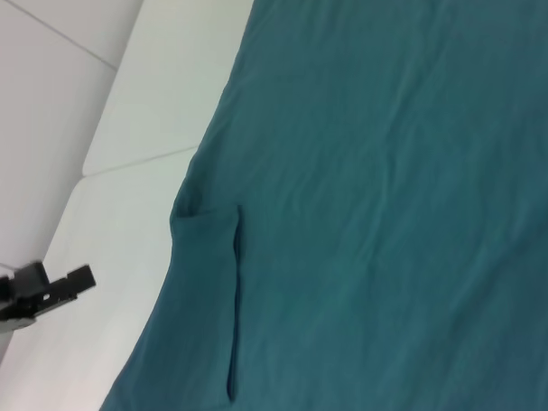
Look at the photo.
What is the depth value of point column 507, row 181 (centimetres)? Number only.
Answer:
34.0
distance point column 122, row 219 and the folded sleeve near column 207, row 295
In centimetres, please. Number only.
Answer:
25.6
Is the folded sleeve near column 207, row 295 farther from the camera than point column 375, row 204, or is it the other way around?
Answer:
folded sleeve near column 207, row 295
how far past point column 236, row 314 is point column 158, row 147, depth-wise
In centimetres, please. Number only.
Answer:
26.0
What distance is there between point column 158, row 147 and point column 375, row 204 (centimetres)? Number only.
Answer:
40.1
